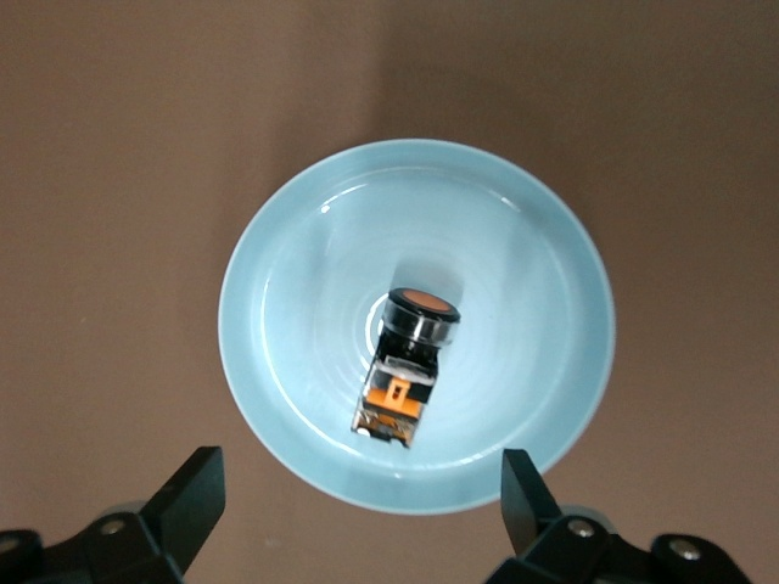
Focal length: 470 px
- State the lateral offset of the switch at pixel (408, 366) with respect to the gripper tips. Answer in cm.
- 1.7 cm right
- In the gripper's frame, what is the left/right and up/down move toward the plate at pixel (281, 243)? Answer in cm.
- 4.3 cm left, 8.2 cm up
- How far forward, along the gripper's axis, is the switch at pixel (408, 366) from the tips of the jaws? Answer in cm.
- about 4.6 cm
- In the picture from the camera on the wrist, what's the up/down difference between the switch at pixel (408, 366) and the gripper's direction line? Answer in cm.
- 2.8 cm up
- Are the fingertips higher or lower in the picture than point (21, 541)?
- higher
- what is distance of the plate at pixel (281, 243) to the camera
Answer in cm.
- about 22.5 cm
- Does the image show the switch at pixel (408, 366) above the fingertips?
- yes
